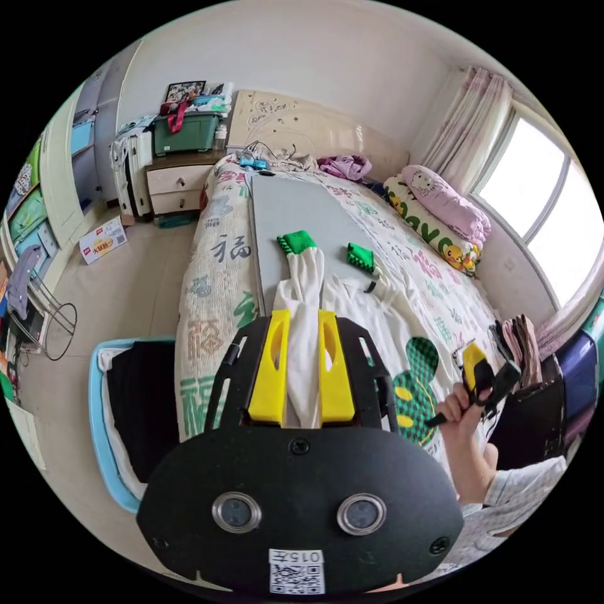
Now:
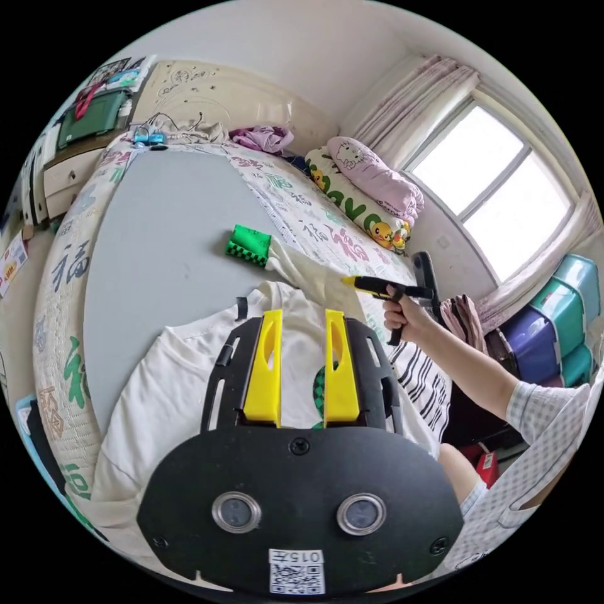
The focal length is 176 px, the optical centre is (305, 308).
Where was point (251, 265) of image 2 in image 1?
[364, 270]
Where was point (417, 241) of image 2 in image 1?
[486, 264]
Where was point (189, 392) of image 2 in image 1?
hidden
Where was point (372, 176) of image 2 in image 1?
[443, 203]
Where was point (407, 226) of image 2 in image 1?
[476, 249]
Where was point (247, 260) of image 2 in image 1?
[362, 267]
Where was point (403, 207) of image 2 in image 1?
[471, 232]
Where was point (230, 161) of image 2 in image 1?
[326, 190]
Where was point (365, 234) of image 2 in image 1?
[439, 256]
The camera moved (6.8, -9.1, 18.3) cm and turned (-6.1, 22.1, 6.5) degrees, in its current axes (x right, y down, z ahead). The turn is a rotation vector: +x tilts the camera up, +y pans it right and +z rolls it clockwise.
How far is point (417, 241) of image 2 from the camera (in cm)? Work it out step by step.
Match in image 1: (486, 264)
Lens distortion: too large to triangulate
Depth ≈ 133.4 cm
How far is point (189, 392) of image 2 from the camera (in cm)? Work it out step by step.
Match in image 1: hidden, so can't triangulate
Depth ≈ 17.4 cm
